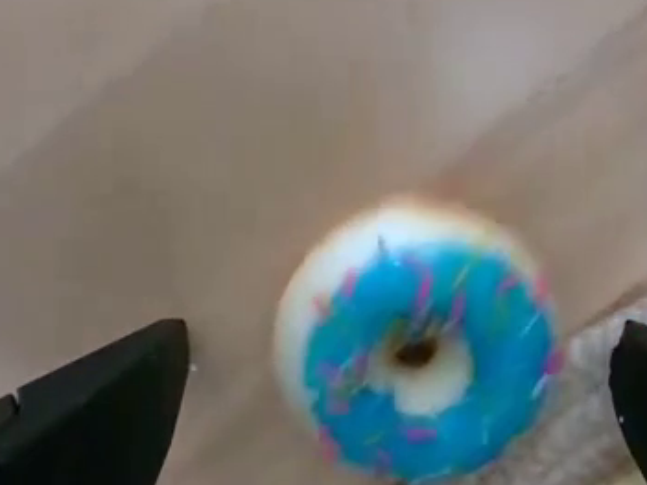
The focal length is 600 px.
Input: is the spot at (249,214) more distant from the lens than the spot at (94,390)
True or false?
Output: True
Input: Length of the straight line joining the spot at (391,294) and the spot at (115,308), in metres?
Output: 0.05 meters
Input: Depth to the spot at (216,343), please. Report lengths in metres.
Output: 0.11 meters
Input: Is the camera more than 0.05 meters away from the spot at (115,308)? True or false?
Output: True
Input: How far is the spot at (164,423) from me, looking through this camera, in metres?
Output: 0.10 meters
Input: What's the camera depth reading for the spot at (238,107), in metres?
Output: 0.10 meters
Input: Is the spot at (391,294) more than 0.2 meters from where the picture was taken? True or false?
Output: False
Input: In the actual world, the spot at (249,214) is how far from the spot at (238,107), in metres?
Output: 0.02 meters
